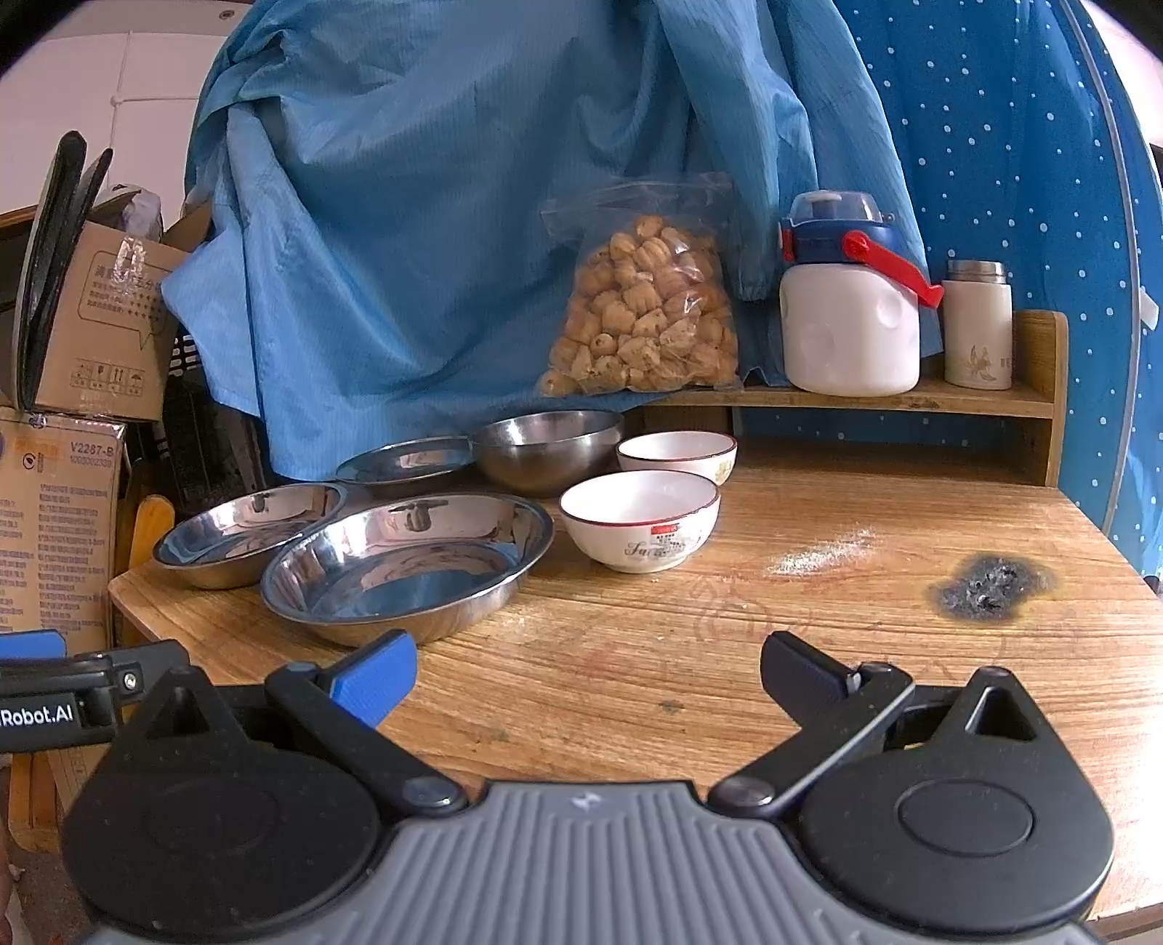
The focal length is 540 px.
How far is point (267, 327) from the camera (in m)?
0.46
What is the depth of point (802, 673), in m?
0.10
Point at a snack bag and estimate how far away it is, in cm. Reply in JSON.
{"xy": [648, 313], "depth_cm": 41.3}
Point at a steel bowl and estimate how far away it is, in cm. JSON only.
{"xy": [538, 454], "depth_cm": 38.9}
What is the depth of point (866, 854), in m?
0.04
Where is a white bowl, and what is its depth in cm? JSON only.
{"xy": [644, 529], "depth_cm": 26.1}
